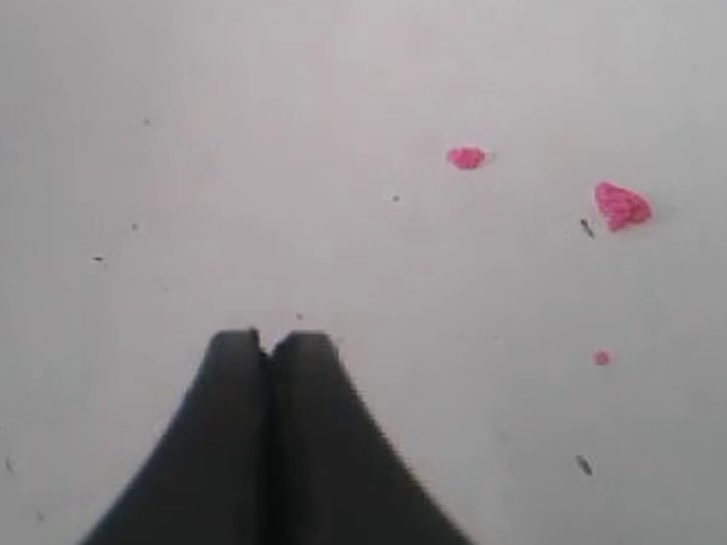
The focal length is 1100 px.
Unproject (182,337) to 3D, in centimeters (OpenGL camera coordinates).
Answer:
(-4.9, -1.8, -30.4)

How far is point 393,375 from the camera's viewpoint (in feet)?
0.964

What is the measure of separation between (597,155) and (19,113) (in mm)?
193

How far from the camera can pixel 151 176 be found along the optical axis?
34.6cm

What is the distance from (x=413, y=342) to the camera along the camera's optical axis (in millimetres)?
301

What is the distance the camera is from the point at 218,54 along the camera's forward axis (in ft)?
1.270

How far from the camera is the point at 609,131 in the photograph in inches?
13.84

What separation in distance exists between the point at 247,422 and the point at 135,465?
19.2 cm

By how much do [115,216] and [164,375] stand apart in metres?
0.064

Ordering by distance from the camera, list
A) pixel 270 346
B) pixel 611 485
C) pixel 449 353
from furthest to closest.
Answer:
1. pixel 449 353
2. pixel 611 485
3. pixel 270 346

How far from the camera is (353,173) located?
343mm

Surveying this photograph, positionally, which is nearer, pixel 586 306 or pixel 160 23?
pixel 586 306

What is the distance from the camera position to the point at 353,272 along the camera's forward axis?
0.318 m

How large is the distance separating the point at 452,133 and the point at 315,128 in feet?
0.145

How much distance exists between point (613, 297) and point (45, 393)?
0.504ft

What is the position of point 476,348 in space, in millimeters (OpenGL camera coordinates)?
(29, -19, -299)

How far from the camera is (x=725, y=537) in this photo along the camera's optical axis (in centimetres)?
26.4

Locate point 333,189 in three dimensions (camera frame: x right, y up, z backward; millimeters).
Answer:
(-9, 25, -339)

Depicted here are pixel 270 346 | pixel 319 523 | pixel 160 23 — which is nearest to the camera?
pixel 319 523

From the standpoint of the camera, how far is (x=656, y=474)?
0.275 metres

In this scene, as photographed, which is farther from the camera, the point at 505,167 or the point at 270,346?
the point at 505,167

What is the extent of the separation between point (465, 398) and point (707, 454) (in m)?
0.057

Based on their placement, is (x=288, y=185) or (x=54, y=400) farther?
(x=288, y=185)
